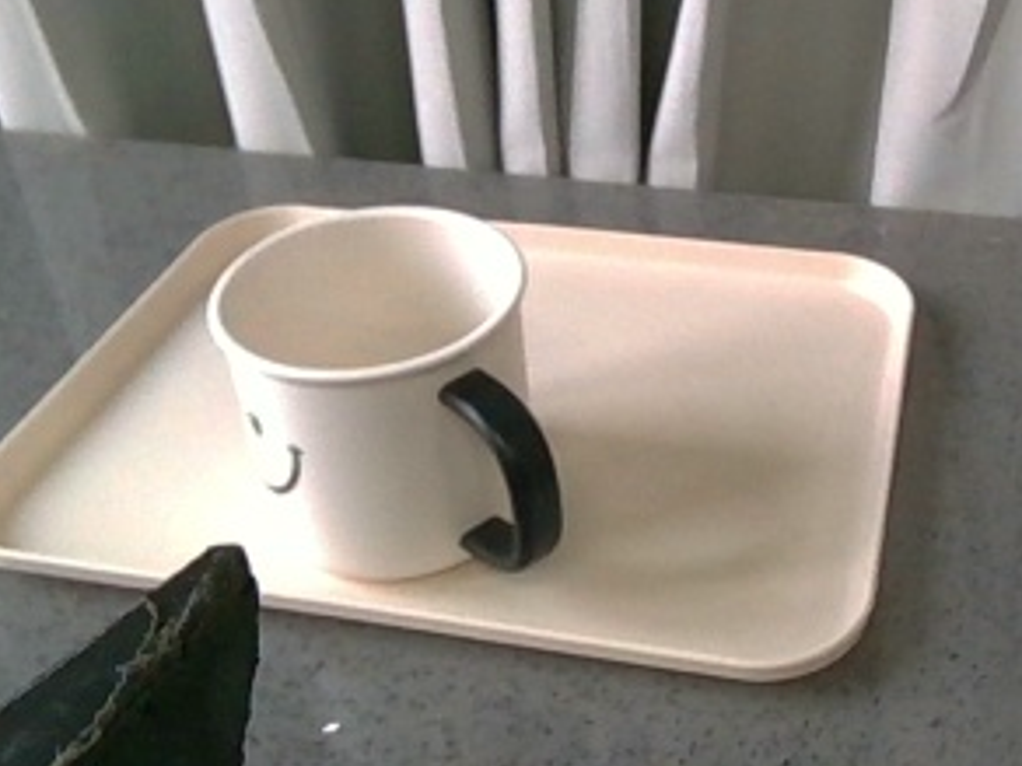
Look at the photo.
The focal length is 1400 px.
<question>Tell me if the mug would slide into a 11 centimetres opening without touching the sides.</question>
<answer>Yep</answer>
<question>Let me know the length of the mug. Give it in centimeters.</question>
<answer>Around 12.1 centimetres</answer>
